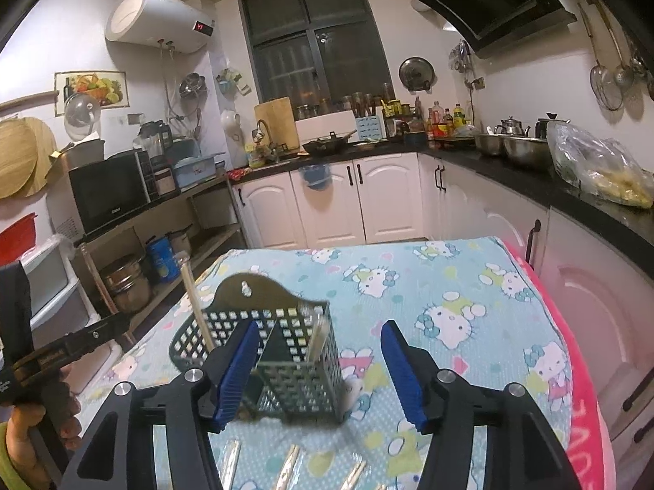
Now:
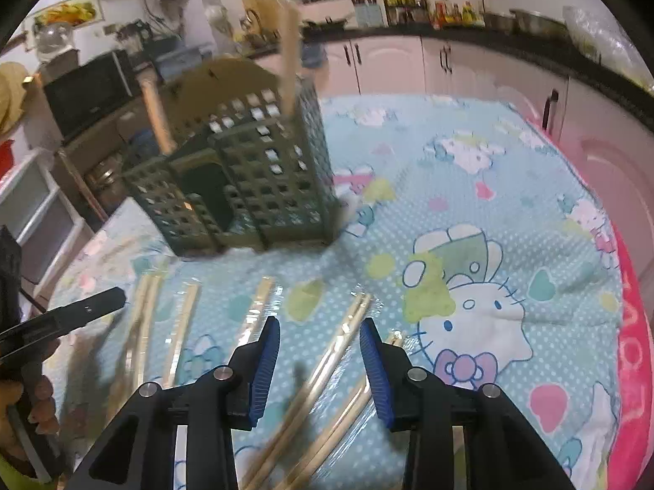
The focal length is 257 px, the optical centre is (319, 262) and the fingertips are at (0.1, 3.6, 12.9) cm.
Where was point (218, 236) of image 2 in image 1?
[253, 409]
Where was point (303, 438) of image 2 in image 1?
out of view
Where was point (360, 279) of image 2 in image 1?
[359, 449]
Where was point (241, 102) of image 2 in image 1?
[270, 313]
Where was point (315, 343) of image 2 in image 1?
[328, 489]
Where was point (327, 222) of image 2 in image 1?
[336, 409]
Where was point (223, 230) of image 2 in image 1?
[256, 405]
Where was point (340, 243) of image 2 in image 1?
[345, 426]
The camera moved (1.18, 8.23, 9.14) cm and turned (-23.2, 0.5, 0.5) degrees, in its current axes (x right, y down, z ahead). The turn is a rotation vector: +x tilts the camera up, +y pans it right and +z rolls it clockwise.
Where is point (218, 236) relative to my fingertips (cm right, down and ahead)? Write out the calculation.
Same point in image 1: (253, 409)
Lens distortion: too large to triangulate
Depth by eye ~ 22.2 cm
Right of the camera ~ -9.3 cm
Down from the camera ~ -2.3 cm
From the fingertips = (right, down, depth) - fingertips = (-9.3, -2.3, 22.2) - (0.1, 3.6, 12.9) = (-9.4, -5.9, 9.3) cm
Would closing now pinch that exact spot? no
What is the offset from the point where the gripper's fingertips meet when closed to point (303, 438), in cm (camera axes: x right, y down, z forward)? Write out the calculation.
Same point in image 1: out of view, so can't triangulate
Depth by eye ~ 11.8 cm
Right of the camera ~ -0.9 cm
Down from the camera ~ 9.8 cm
From the fingertips = (right, down, depth) - fingertips = (-0.9, 9.8, 11.8) - (0.1, 3.6, 12.9) = (-1.0, 6.2, -1.1) cm
Would closing now pinch that exact spot? no
